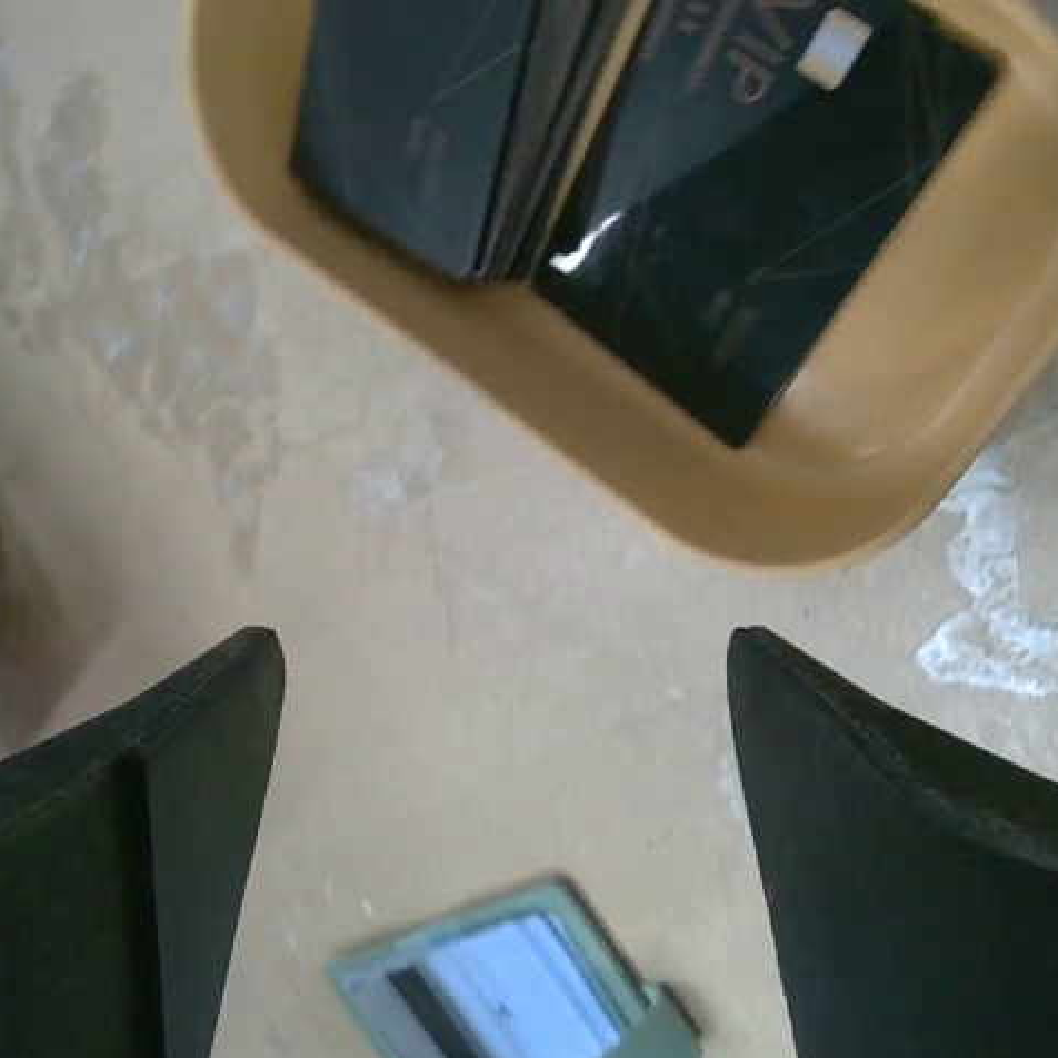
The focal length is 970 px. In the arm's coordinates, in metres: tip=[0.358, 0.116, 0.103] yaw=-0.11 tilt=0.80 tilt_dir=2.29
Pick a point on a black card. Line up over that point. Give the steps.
Black card: at (754, 172)
Going straight down, the gripper lands at: (655, 554)
Gap right in the image ≈ -0.003 m
Gap up in the image ≈ 0.067 m
Image right, in the arm's axes = (cos(yaw), sin(yaw)) = (cos(-0.11), sin(-0.11)) = (0.994, -0.110)
Image up, in the arm's axes = (-sin(yaw), cos(yaw)) = (0.110, 0.994)
Move = gap right × image right + gap up × image up = -0.003 × (0.994, -0.110) + 0.067 × (0.110, 0.994) = (0.004, 0.067) m
New position = tip + move = (0.358, 0.116) + (0.004, 0.067) = (0.362, 0.183) m
Distance to move = √(0.004² + 0.067²) = 0.067 m
Already lined up (within 0.02 m)? 0.067 ≥ 0.02, so no
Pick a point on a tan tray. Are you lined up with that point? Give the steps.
Tan tray: at (956, 316)
Going straight down, the gripper lands at: (655, 554)
Gap right in the image ≈ 0.037 m
Gap up in the image ≈ 0.043 m
Image right, in the arm's axes = (cos(yaw), sin(yaw)) = (cos(-0.11), sin(-0.11)) = (0.994, -0.110)
Image up, in the arm's axes = (-sin(yaw), cos(yaw)) = (0.110, 0.994)
Move = gap right × image right + gap up × image up = 0.037 × (0.994, -0.110) + 0.043 × (0.110, 0.994) = (0.042, 0.039) m
New position = tip + move = (0.358, 0.116) + (0.042, 0.039) = (0.400, 0.155) m
Distance to move = √(0.042² + 0.039²) = 0.057 m
Lined up (within 0.02 m)? 0.057 ≥ 0.02, so no
